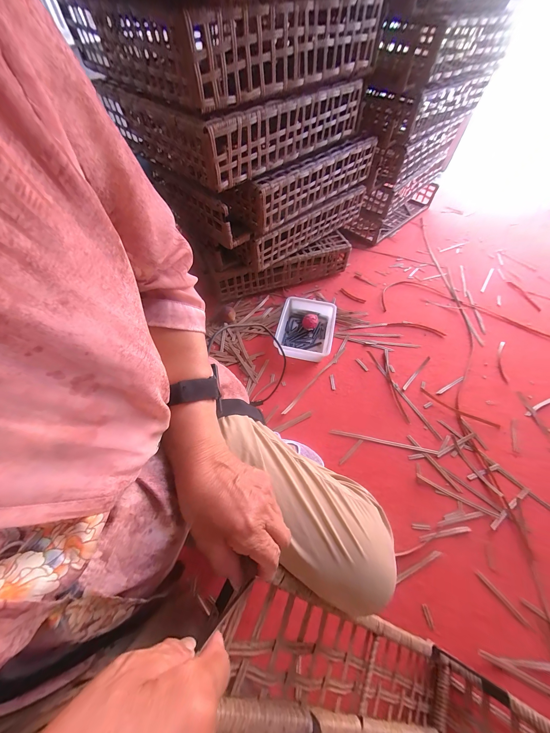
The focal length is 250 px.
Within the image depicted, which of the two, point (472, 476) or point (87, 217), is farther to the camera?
point (472, 476)

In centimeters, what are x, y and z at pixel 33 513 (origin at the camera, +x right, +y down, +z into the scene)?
(-12.6, 7.6, 12.8)

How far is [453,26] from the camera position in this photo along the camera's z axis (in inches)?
34.52

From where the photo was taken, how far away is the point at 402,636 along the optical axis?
0.416 m

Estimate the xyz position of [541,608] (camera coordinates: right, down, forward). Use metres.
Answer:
(0.607, 0.552, 0.563)

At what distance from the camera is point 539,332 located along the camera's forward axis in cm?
103.4

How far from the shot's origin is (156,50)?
0.497 meters

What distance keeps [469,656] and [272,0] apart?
136.7 cm

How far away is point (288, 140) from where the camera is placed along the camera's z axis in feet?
2.265

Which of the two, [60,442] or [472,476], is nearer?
[60,442]

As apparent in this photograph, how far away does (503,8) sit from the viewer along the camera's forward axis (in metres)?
0.912

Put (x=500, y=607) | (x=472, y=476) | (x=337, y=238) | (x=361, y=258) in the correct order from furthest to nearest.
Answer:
1. (x=361, y=258)
2. (x=337, y=238)
3. (x=472, y=476)
4. (x=500, y=607)

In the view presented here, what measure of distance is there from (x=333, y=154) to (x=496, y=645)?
1360mm

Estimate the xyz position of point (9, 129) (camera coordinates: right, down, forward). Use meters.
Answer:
(-0.114, -0.102, 0.107)

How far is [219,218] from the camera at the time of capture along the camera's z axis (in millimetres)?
730

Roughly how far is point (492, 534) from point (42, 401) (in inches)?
37.61

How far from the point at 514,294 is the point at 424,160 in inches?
30.75

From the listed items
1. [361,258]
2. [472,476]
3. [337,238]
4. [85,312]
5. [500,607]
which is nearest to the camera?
[85,312]

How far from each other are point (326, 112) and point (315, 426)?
945 mm

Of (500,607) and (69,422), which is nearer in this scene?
(69,422)

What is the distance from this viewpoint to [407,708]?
436mm

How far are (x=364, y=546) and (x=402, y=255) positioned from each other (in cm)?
138.0

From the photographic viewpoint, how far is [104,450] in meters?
0.163
